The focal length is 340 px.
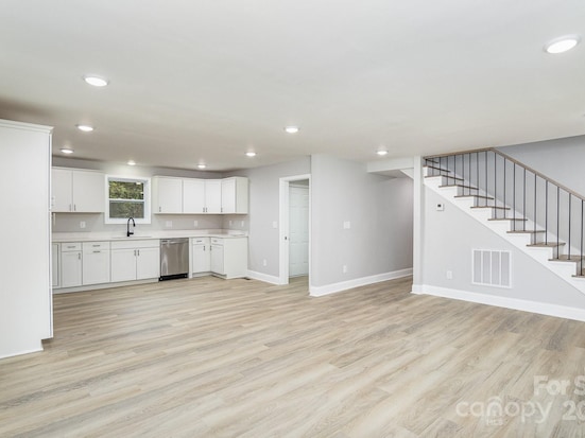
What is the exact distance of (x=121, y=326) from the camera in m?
4.22

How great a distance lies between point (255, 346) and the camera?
11.5 feet

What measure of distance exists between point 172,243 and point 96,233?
142 centimetres

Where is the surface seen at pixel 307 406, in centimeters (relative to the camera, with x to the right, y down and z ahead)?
(11, 133, 240)

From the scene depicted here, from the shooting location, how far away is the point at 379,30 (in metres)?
1.92

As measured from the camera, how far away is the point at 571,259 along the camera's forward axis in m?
4.54

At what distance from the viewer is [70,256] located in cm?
600

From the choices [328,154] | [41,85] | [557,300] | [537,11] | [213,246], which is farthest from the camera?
[213,246]

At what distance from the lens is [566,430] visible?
2.09 meters

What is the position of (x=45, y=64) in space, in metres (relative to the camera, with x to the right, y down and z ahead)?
(-1.75, -1.10, 2.45)

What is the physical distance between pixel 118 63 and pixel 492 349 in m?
4.14

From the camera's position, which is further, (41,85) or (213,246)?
(213,246)

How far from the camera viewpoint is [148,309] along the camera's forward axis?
16.3 ft

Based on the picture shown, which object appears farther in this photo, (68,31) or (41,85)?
(41,85)

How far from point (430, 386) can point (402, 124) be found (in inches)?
106

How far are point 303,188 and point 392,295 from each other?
3097mm

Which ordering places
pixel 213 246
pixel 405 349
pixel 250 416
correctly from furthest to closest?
pixel 213 246, pixel 405 349, pixel 250 416

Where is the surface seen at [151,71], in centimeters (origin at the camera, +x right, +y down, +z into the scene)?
(-104, -109, 254)

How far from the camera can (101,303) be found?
530cm

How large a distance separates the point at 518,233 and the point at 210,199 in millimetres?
5990

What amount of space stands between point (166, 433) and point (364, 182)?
5.35 meters

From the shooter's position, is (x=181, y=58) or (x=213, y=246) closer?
(x=181, y=58)

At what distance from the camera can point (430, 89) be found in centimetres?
279
